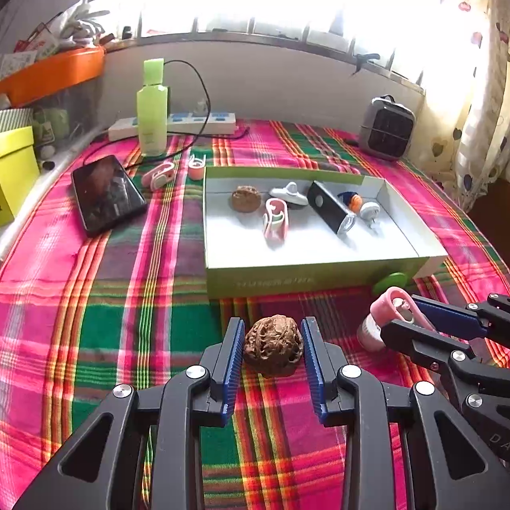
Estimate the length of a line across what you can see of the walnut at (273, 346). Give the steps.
True size ≈ 2.9 cm
Opposite edges: (273, 315), (273, 377)
Apparent size = 377 - 315 = 62 px
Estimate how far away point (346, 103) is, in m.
0.58
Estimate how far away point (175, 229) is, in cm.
25.8
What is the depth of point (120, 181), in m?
0.27
